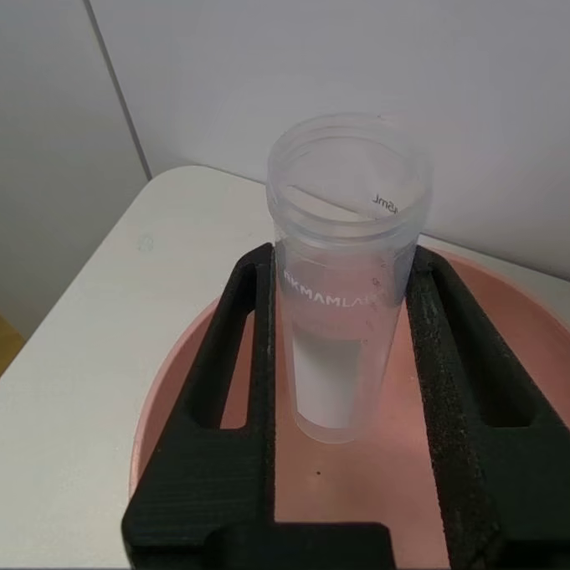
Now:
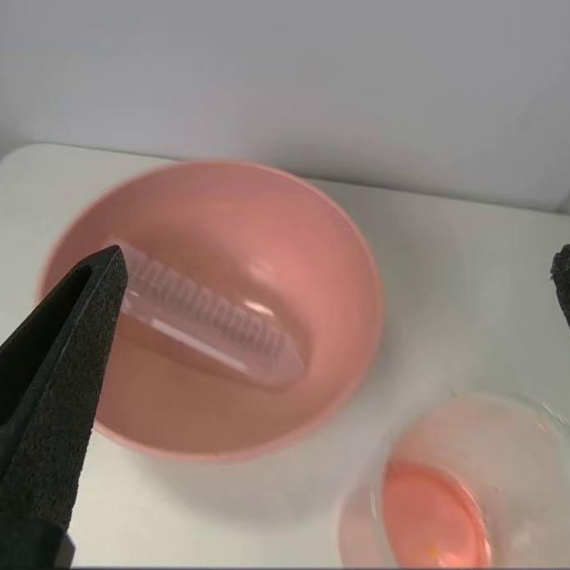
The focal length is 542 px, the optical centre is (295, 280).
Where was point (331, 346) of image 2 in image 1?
hidden
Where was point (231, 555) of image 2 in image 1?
out of view
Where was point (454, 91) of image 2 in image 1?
out of view
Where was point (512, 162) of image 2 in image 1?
out of view
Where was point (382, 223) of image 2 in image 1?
out of view
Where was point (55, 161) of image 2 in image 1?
[210, 187]
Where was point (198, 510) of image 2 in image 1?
out of view
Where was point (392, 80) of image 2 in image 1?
out of view
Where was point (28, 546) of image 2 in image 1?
on the gripper
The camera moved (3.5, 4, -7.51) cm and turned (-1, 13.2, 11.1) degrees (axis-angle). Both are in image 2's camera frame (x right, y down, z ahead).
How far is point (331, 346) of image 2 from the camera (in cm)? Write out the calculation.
Match in image 1: hidden, so can't triangulate
Estimated depth ≈ 27.6 cm
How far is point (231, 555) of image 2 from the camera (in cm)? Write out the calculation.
Match in image 1: out of view, so can't triangulate
Estimated depth ≈ 25.4 cm
